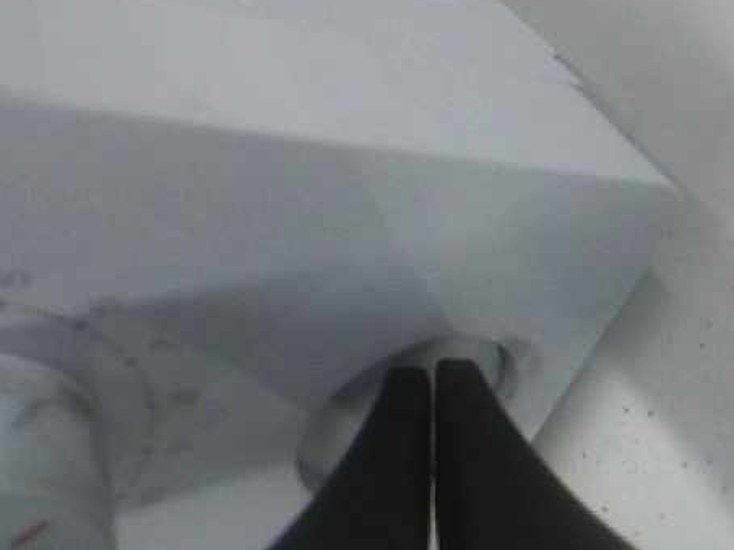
[request] How far into the scene is the surface at (143, 67), counting from the camera?
a. 6.6 inches
b. 3.2 inches
[reply] b
[request] How far into the scene is the surface at (124, 411), counting from the camera?
a. 2.2 inches
b. 3.8 inches
[reply] b
[request] How far into the scene is the surface at (117, 190), counting from the camera?
a. 1.5 inches
b. 3.1 inches
c. 0.3 inches
d. 0.7 inches
[reply] b
[request] How far into the scene is the surface at (94, 103), counting from the camera?
a. 13.5 inches
b. 6.3 inches
c. 2.9 inches
d. 29.0 inches
[reply] c
[request] How far into the scene is the surface at (356, 167), counting from the camera?
a. 3.5 inches
b. 5.1 inches
c. 2.5 inches
d. 7.2 inches
[reply] a
[request] How far into the scene is the surface at (458, 471), counting from the camera?
a. 6.7 inches
b. 3.5 inches
c. 1.8 inches
[reply] b
